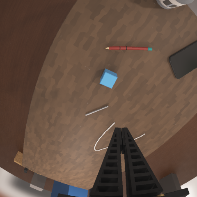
Tell me the distance from the camera to the phone @ <190, 57>. ~9.4 inches
Tell me the distance from the camera to the cube @ <108, 78>. ~10.5 inches
Tell me the distance from the camera to the pencil @ <129, 48>. ~9.8 inches
Tell me the distance from the camera to the point at <124, 63>. ~10.9 inches
Tell me the distance from the camera to the point at <183, 60>. ~9.7 inches
Tell me the distance from the camera to the point at <181, 166>. ~72.9 inches
